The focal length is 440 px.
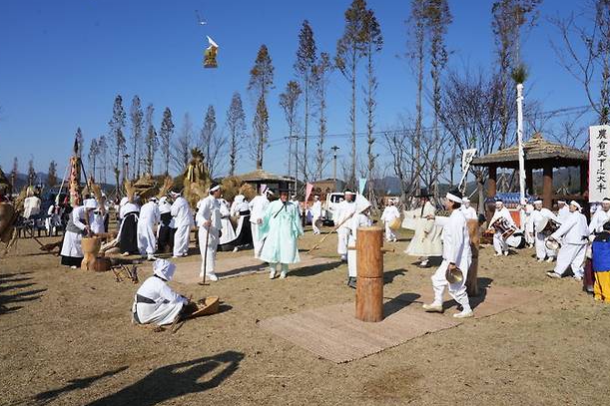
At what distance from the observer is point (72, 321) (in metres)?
6.02

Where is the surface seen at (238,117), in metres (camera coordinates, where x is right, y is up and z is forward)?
(-5.60, 7.20, 37.18)

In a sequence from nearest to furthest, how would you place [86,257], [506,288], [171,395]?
[171,395] < [506,288] < [86,257]

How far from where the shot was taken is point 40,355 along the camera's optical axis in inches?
187

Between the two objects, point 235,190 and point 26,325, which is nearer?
point 26,325

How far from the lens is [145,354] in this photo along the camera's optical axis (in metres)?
4.79

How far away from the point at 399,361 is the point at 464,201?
650 centimetres

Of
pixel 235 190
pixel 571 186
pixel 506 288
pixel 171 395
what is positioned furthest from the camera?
pixel 571 186

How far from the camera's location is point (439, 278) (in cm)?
612

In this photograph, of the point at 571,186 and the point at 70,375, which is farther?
the point at 571,186

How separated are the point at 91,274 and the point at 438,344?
735cm

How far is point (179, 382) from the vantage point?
408 cm

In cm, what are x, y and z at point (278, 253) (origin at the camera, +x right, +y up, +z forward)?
(-53, -101, 885)

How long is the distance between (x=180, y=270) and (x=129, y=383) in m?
5.84

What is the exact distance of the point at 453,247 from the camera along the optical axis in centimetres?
589

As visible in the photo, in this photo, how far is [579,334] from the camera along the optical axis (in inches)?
215

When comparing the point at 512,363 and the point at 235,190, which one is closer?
the point at 512,363

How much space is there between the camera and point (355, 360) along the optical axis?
4564mm

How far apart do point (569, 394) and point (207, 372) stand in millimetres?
3266

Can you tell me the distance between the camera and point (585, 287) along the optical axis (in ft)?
25.8

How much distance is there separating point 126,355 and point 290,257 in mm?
4389

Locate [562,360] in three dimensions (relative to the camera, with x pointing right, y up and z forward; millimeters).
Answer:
(2676, -1639, 4577)

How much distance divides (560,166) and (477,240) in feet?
33.5
